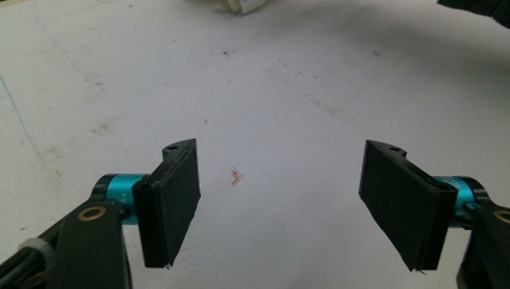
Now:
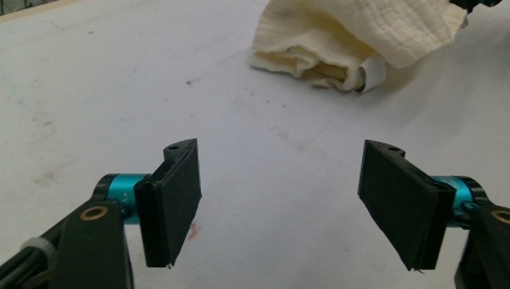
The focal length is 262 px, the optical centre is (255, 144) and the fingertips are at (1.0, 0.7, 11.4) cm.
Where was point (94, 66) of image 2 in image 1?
[135, 36]
